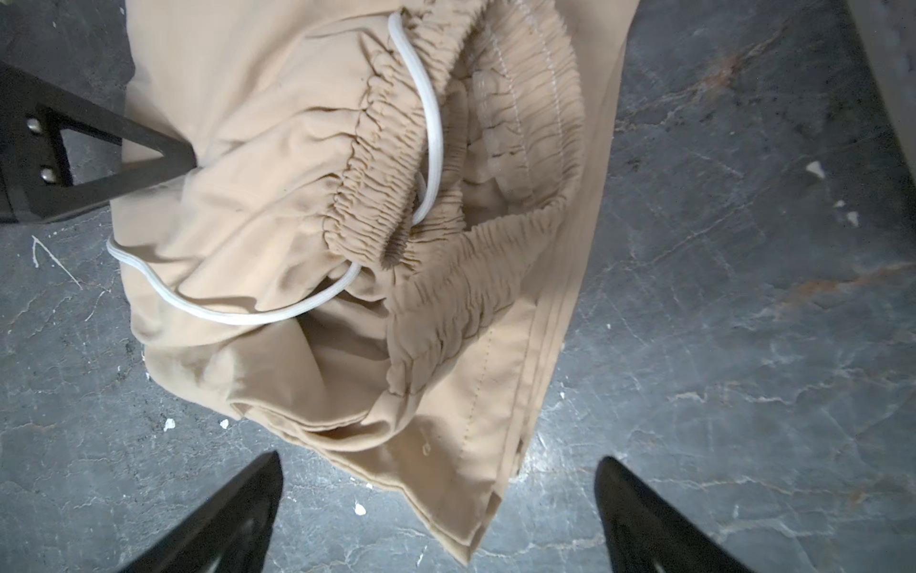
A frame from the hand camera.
### How much space is there between your fingertips and the pale drawstring?
5.0 in.

### how far do I still have to push forward to be even with the fabric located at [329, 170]
3.5 in.

### how do i move the hand so it points straight at the fabric, left/right and up/down
Left by 1.9 in, up by 2.6 in.

